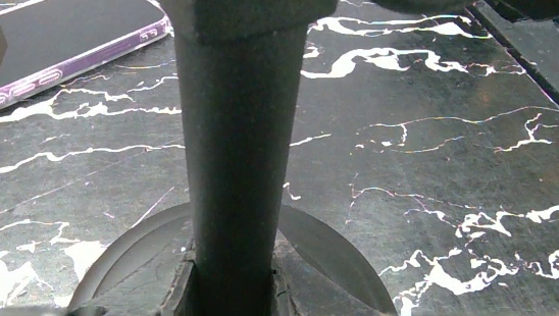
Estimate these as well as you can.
Q: i need the depth for the spot at pixel 385,262
A: ~6.9 inches.
Q: Checking: how far is the spot at pixel 30,57 from my camera right now?
A: ~9.1 inches.
Q: Identify whichever of the spot at pixel 96,109 and the spot at pixel 321,227 lies farther from the camera.
A: The spot at pixel 96,109.
Q: how far away is the spot at pixel 96,109 from the spot at pixel 385,262
A: ~6.2 inches.
Q: Please determine how far apart the spot at pixel 216,290 and the spot at pixel 357,251 are.
A: ~3.4 inches.
Q: Figure out whether the spot at pixel 286,181 or the spot at pixel 357,251 is nearer the camera.
A: The spot at pixel 357,251.
Q: What is the distance between the camera and the spot at pixel 216,290?
A: ~3.3 inches.
